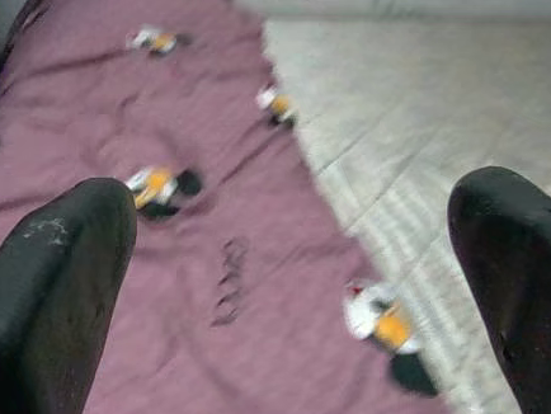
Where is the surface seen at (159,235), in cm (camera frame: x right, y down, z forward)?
(-13.1, 3.2, 58.7)

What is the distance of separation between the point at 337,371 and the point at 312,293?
88 millimetres

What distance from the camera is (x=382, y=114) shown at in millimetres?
933

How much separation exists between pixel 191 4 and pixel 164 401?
0.91 m

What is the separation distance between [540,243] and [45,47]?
101.9 centimetres

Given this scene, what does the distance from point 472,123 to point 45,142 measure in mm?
716

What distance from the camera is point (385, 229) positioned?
0.68 meters

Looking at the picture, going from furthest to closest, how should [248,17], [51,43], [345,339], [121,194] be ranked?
[248,17]
[51,43]
[345,339]
[121,194]

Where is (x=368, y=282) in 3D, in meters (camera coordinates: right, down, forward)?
(0.100, 0.081, 0.571)

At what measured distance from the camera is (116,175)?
2.233ft

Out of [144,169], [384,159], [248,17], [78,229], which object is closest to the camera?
[78,229]

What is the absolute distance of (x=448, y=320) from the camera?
563mm

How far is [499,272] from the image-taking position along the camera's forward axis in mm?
85

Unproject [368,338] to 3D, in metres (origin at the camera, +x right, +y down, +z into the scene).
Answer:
(0.089, 0.125, 0.510)

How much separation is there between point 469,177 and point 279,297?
44.8 cm

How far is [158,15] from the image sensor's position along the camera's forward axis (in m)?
1.07

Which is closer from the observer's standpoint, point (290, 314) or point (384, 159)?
point (290, 314)

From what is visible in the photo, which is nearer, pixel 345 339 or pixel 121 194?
pixel 121 194

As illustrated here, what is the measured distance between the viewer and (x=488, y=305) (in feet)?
0.30

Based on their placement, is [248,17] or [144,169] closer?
[144,169]

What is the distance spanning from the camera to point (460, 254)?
10.1 cm

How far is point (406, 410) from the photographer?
455 millimetres

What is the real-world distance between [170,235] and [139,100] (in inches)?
13.31
